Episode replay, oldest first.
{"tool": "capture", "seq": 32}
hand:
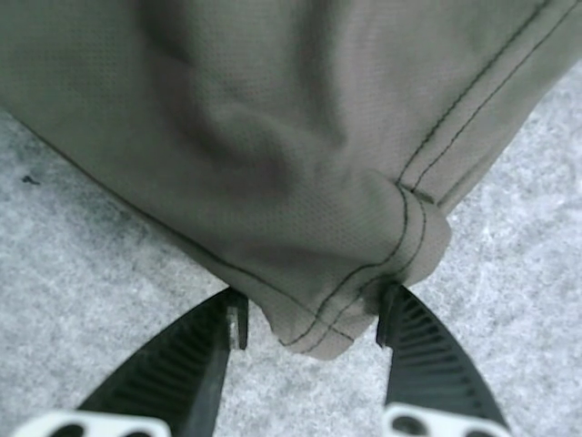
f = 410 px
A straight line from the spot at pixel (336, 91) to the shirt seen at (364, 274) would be 5 centimeters long.
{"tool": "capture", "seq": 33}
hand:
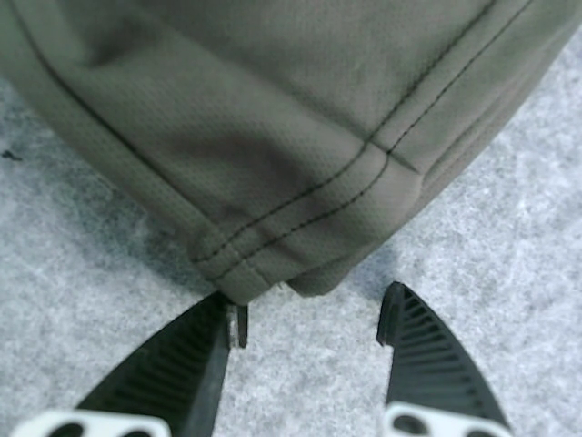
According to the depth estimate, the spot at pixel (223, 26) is 9 centimeters from the camera.
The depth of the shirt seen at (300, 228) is 10 centimeters.
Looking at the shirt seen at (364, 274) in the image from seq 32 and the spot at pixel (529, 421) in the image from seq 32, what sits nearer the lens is the shirt seen at (364, 274) in the image from seq 32.
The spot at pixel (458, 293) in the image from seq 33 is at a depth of 12 centimeters.
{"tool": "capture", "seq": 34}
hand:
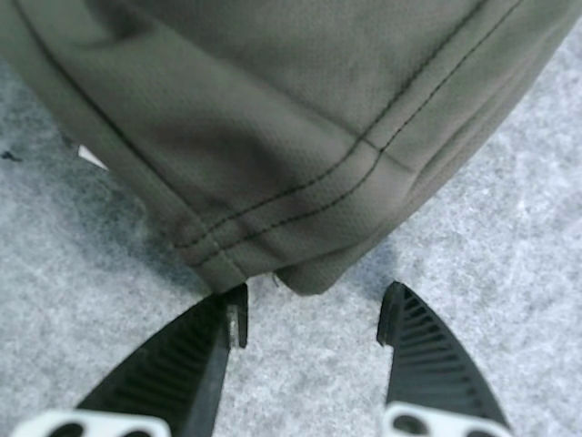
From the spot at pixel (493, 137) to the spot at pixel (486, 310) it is 5 centimeters.
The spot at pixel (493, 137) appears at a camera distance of 12 centimeters.
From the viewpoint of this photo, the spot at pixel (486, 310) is 13 centimeters away.
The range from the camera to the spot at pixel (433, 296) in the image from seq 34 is 12 centimeters.
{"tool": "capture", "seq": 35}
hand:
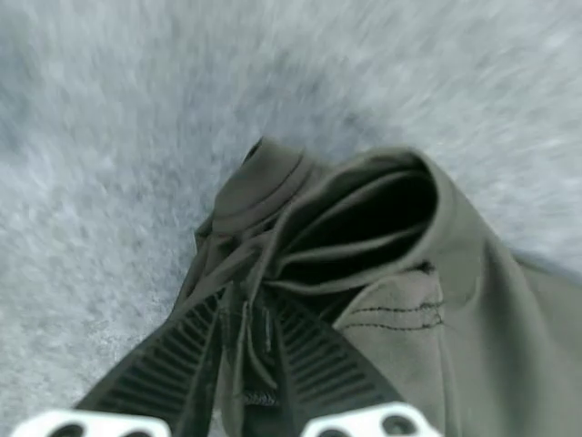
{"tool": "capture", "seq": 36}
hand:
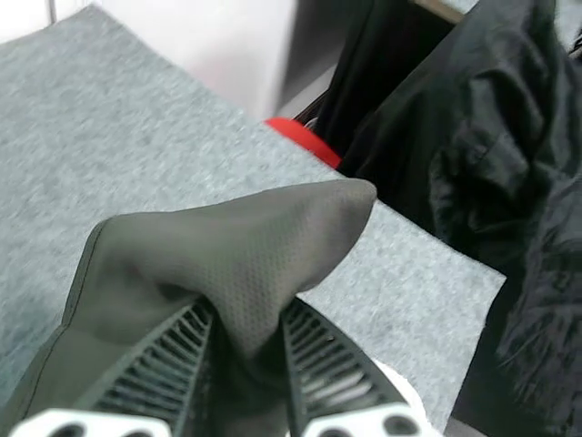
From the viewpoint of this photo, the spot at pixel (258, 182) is 41 centimeters away.
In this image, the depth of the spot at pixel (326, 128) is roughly 92 centimeters.
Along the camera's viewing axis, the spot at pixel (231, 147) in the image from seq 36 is 43 centimeters out.
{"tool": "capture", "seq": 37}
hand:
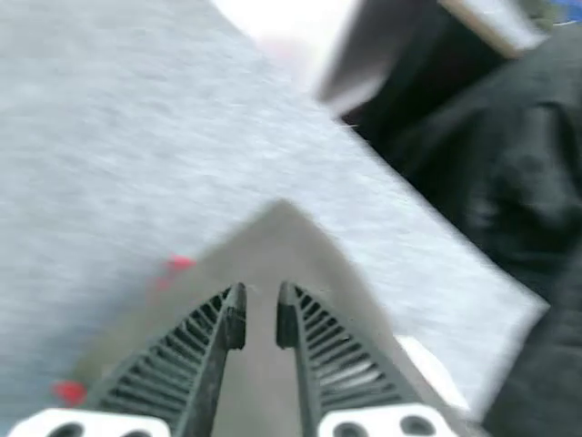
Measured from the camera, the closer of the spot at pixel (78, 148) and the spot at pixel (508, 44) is the spot at pixel (78, 148).
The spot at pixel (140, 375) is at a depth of 9 centimeters.
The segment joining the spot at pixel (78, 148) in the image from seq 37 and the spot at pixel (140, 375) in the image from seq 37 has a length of 30 centimeters.
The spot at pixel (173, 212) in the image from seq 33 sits 10 centimeters from the camera.
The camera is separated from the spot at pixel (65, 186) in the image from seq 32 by 13 centimeters.
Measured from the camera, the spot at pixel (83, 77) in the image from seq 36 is 43 centimeters away.
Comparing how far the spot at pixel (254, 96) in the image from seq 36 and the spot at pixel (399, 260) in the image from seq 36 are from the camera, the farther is the spot at pixel (254, 96) in the image from seq 36.
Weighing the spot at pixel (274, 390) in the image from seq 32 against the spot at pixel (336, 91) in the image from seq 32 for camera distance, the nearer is the spot at pixel (336, 91) in the image from seq 32.
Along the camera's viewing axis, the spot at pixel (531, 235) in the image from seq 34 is 12 centimeters out.
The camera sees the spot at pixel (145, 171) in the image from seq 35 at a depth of 23 centimeters.
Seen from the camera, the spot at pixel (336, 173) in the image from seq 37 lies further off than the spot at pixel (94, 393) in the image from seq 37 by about 34 centimeters.
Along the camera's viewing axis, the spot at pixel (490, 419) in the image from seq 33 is 7 centimeters out.
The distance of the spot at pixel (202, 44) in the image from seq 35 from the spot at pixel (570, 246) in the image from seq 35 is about 23 centimeters.
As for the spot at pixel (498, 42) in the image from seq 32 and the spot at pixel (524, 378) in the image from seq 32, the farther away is the spot at pixel (524, 378) in the image from seq 32.
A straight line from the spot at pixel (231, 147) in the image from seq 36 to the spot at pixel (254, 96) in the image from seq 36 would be 51 centimeters long.
